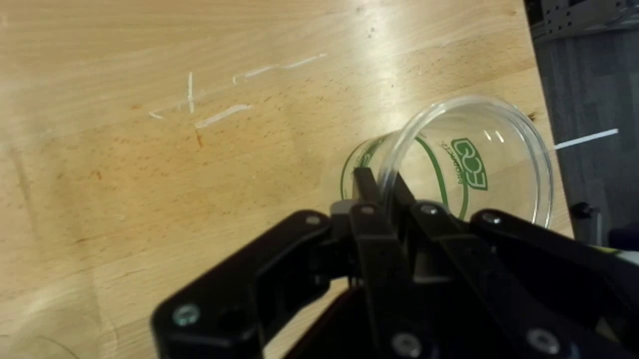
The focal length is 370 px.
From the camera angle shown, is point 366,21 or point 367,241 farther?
point 366,21

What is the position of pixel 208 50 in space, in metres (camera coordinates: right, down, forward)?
(-0.080, -0.093, 0.261)

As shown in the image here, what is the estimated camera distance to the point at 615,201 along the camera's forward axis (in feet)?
5.980

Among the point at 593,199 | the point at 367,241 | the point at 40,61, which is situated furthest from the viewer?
the point at 593,199

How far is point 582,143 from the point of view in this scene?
5.657 ft

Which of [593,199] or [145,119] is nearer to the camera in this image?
[145,119]

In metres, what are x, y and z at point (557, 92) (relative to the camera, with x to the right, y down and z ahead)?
(1.070, -0.399, 1.659)

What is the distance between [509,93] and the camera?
358 millimetres

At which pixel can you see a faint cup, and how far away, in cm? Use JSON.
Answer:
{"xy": [60, 329], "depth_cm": 23.3}

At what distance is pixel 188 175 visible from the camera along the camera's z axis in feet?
0.846

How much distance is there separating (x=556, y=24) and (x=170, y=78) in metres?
1.708

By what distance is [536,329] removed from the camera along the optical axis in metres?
0.071

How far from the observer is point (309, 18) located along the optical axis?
286 millimetres

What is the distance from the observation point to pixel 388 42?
1.022 ft

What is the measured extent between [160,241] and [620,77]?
2.282m

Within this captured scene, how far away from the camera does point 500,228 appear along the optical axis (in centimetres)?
11.5

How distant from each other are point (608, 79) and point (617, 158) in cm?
39.4

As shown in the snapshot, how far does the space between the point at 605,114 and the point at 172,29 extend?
2.129 metres
